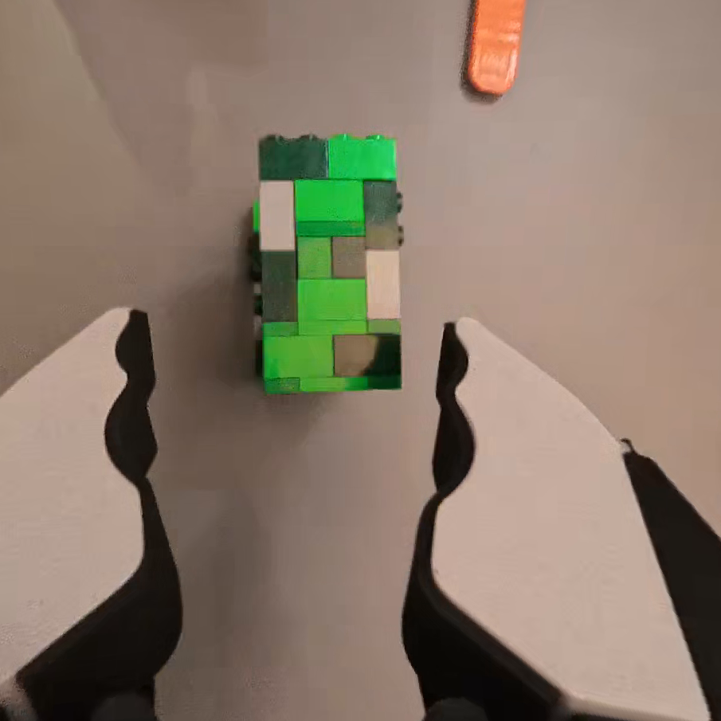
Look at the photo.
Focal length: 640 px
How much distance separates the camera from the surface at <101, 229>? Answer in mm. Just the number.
199
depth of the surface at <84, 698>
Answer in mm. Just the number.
64
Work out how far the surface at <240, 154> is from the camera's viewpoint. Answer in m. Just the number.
0.207
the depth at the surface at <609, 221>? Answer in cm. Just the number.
23.0
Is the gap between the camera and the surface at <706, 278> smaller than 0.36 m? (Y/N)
Y
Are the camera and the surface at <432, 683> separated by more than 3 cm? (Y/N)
Y
